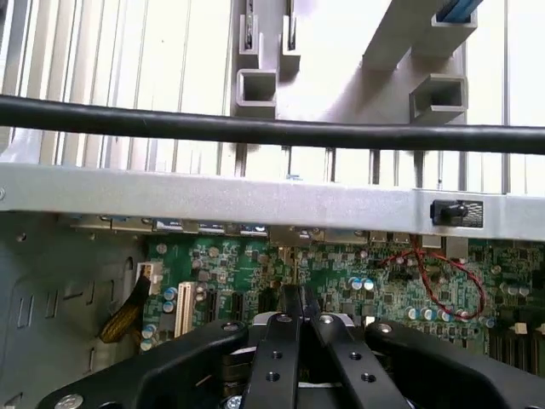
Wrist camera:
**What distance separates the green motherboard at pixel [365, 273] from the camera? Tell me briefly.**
Around 26.8 centimetres.

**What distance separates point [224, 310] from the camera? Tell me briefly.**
Around 26.5 centimetres.

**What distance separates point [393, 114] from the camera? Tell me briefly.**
Around 29.4 centimetres.

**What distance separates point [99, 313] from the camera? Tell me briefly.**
Around 21.4 centimetres.

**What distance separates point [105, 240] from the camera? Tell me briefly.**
Around 21.2 centimetres.

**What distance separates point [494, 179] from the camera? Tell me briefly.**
Around 29.9 centimetres.

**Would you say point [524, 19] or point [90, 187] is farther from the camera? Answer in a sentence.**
Point [524, 19], it's more distant.

